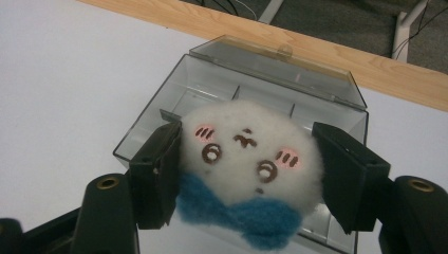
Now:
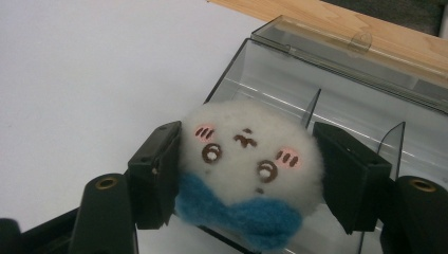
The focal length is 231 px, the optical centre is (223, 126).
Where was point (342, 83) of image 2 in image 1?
[251, 80]
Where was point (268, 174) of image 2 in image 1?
moved
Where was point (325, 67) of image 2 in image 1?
[238, 70]
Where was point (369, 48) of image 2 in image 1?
[291, 55]
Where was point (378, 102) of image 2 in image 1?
[276, 91]
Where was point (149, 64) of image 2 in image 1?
[121, 76]
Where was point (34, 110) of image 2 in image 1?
[34, 113]
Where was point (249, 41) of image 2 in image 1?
[187, 56]
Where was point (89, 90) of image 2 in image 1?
[75, 97]
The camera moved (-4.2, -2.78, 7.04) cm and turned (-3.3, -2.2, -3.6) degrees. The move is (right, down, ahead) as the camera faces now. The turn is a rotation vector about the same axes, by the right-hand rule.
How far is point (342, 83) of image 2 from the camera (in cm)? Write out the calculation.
Same point in image 1: (251, 80)
Lens distortion: small
Corrected for the turn = (251, 80) rotated by (3.3, 2.2, 3.6) degrees = (264, 68)
Shift in x = 264 − 342 = -78 px
Pixels from centre = 264 − 223 = 41 px
Depth = (focal length × move right − pixels from centre × move ahead) ÷ shift = (231 × (-4.2) − 41 × 7.04) ÷ (-78) = (-970.2 − 288.64) ÷ (-78) = -1258.84 ÷ (-78) = 16.1 cm
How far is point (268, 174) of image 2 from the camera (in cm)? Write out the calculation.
Same point in image 1: it moved, so can't triangulate
Depth ≈ 7.1 cm
